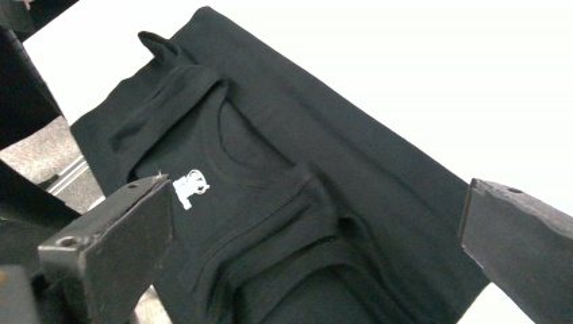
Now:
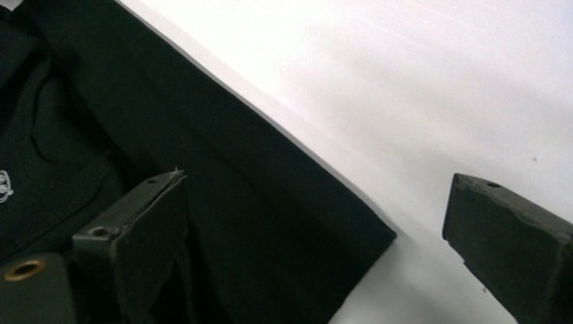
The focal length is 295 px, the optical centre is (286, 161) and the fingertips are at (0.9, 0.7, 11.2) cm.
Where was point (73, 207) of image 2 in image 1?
[283, 199]
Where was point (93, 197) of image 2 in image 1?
[297, 194]
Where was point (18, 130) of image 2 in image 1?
[203, 140]
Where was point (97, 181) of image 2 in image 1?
[301, 183]
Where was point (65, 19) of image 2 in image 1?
[217, 52]
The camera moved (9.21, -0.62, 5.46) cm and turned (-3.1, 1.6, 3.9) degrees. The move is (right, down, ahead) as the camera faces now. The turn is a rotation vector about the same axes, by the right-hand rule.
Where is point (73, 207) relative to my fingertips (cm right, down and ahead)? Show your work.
Match in image 1: (283, 199)
Lens distortion: small
Without the rotation = (283, 199) rotated by (3.1, -1.6, -3.9) degrees = (277, 183)
Disparity in x = 277 - 73 = 204 px
Pixels from centre = 277 - 286 = -9 px
Depth = (focal length * move right - pixels from centre * move ahead) / disparity = (295 * 9.21 - (-9) * 5.46) / 204 = (2716.95 - (-49.14)) / 204 = 2766.09 / 204 = 13.6 cm
Right of the camera = (x - centre x) * depth / focal length = (73 - 286) * 13.6 / 295 = -9.8 cm
Down from the camera = (y - centre y) * depth / focal length = (207 - 161) * 13.6 / 295 = 2.1 cm
Offset = (right, down, depth) - fingertips = (-9.8, 2.1, 13.6) - (0.9, 0.7, 11.2) = (-10.7, 1.4, 2.4) cm
Between the fingers? no
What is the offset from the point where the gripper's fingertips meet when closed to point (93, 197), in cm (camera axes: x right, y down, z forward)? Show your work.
Match in image 1: (297, 194)
Lens distortion: small
Without the rotation = (297, 194) rotated by (3.1, -1.6, -3.9) degrees = (290, 177)
Disparity in x = 290 - 93 = 197 px
Pixels from centre = 290 - 286 = 4 px
Depth = (focal length * move right - pixels from centre * move ahead) / disparity = (295 * 9.21 - 4 * 5.46) / 197 = (2716.95 - 21.84) / 197 = 2695.11 / 197 = 13.7 cm
Right of the camera = (x - centre x) * depth / focal length = (93 - 286) * 13.7 / 295 = -9.0 cm
Down from the camera = (y - centre y) * depth / focal length = (197 - 161) * 13.7 / 295 = 1.7 cm
Offset = (right, down, depth) - fingertips = (-9.0, 1.7, 13.7) - (0.9, 0.7, 11.2) = (-9.9, 1.0, 2.5) cm
Between the fingers? no
